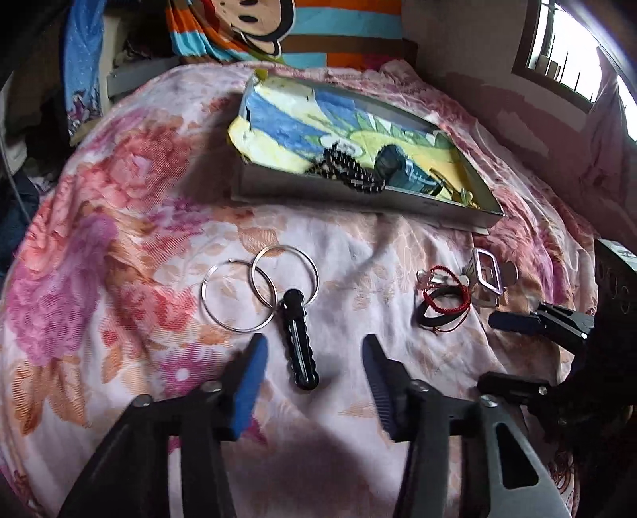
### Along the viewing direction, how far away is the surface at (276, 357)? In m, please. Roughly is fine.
0.12 m

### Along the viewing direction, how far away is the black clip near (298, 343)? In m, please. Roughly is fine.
0.13 m

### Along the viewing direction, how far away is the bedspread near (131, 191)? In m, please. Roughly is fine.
0.18 m

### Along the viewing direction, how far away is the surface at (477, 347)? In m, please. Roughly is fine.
0.15 m

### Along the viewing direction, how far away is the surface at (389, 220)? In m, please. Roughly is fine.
0.21 m

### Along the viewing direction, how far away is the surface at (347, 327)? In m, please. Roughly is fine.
0.15 m

